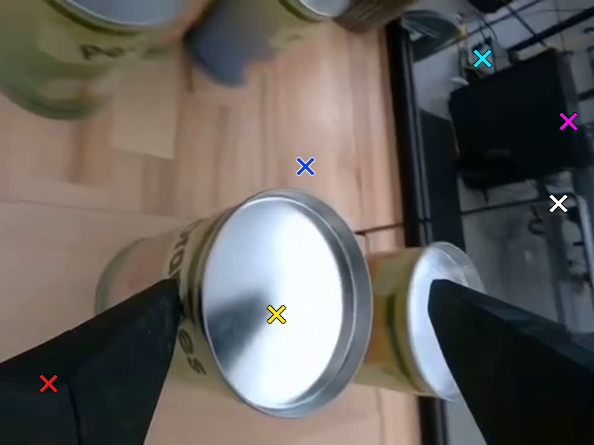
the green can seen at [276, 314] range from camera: 12.4 cm
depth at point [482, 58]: 253.1 cm
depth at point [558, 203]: 265.9 cm
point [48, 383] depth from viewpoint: 5.3 cm
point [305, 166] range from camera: 34.3 cm
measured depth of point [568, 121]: 189.4 cm
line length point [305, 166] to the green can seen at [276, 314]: 23.2 cm
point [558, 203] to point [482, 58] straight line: 104.3 cm
